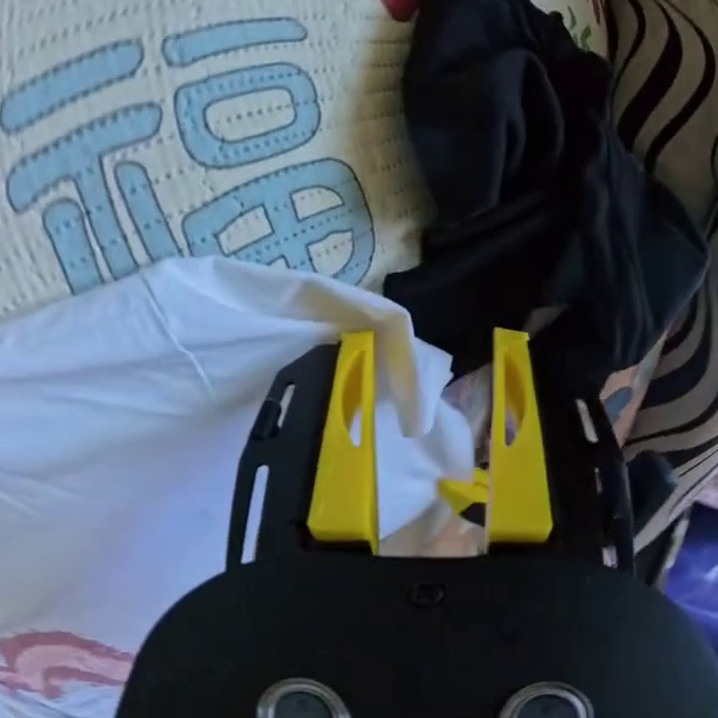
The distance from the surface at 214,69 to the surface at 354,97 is 80 millimeters.
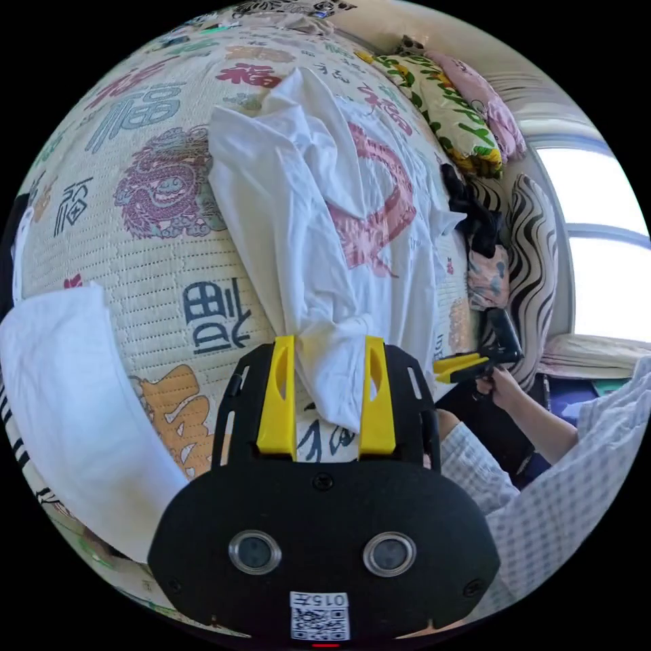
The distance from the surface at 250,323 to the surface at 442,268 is 522 millimeters.
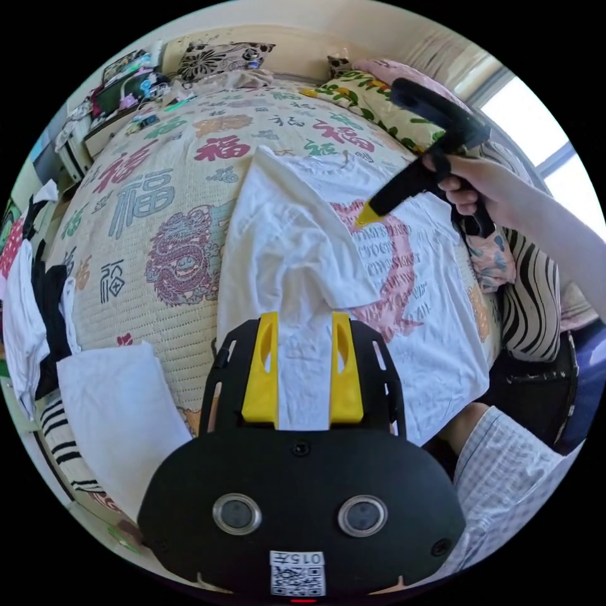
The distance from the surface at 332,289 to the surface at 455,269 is 469 millimeters.
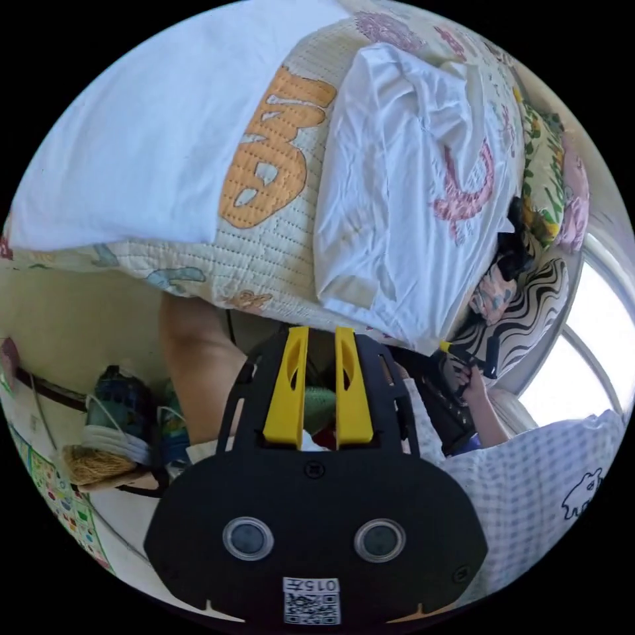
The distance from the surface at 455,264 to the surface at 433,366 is 663 millimeters.
